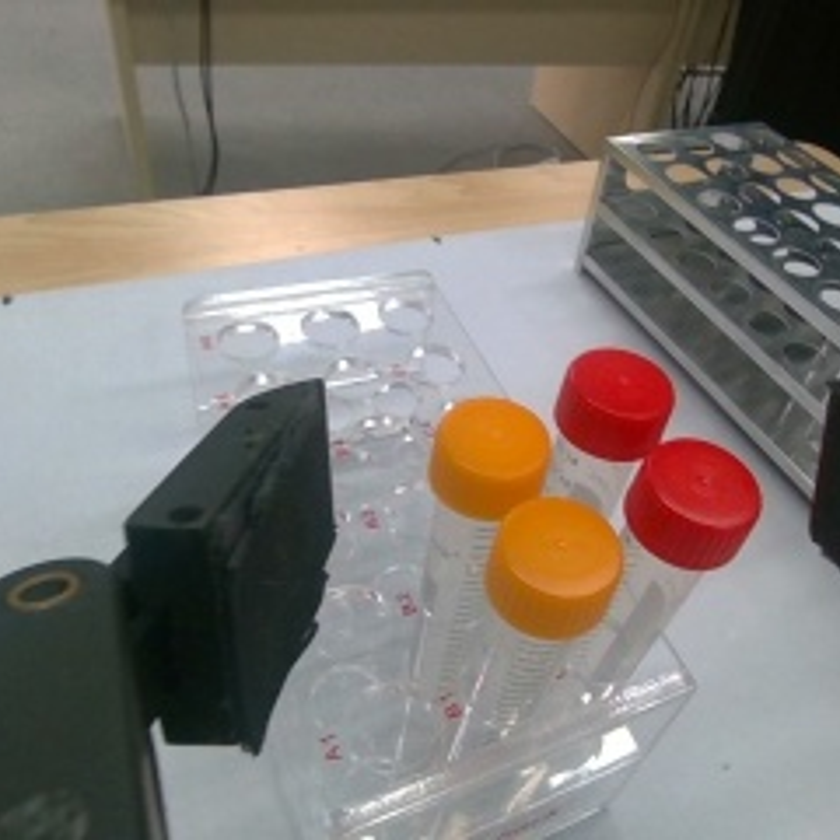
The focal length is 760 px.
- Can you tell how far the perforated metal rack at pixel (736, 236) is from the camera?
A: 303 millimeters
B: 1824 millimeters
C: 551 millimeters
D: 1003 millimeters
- A: 303 millimeters
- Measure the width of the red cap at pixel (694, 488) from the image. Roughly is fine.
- 20 millimeters.
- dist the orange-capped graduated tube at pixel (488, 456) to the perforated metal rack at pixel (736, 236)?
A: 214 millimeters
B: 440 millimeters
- A: 214 millimeters
